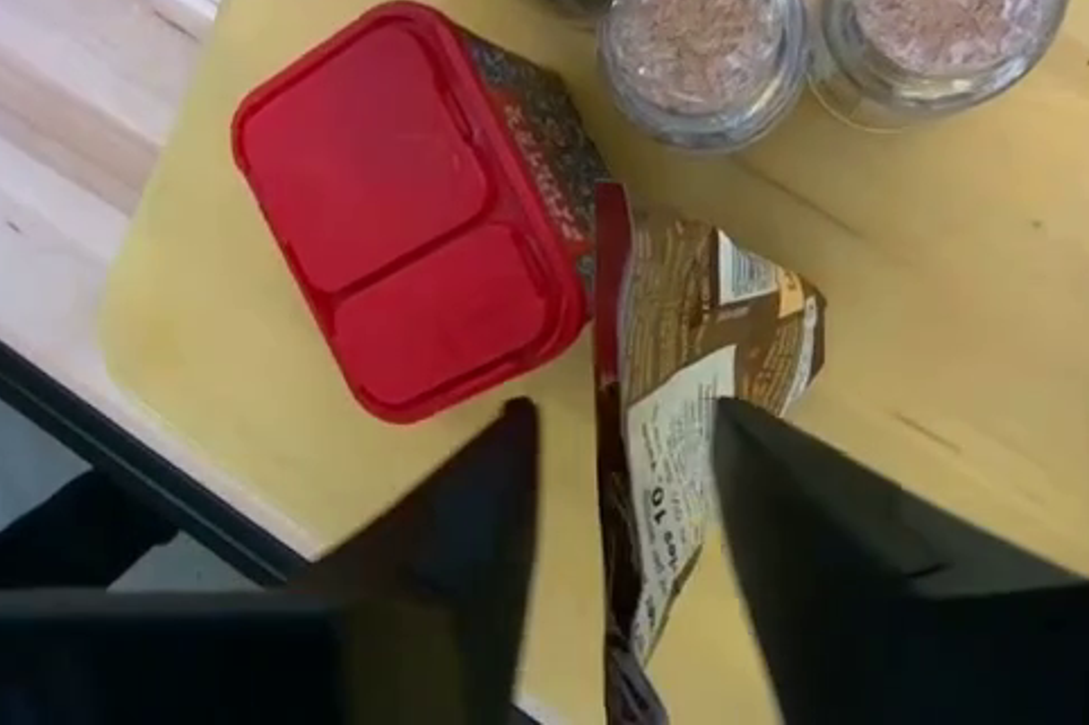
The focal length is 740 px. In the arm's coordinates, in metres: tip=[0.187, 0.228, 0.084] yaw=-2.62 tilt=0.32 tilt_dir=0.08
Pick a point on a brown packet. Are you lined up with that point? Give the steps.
Brown packet: at (694, 421)
Where the gripper would land: (642, 440)
Gap right in the picture ≈ 0.007 m
Gap up in the picture ≈ 0.000 m
Picture right, in the arm's axes = (cos(yaw), sin(yaw)) = (cos(-2.62), sin(-2.62)) = (-0.867, -0.498)
Picture up, in the arm's axes = (-sin(yaw), cos(yaw)) = (0.498, -0.867)
Move = gap right * picture right + gap up * picture up = 0.007 * (-0.867, -0.498) + 0.000 * (0.498, -0.867) = (-0.006, -0.003) m
Goal = tip + move = (0.187, 0.228) + (-0.006, -0.003) = (0.181, 0.225) m
Length of the move = sqrt((-0.006)^2 + (-0.003)^2) = 0.007 m
Lined up (within 0.02 m)? 0.007 < 0.02, so yes
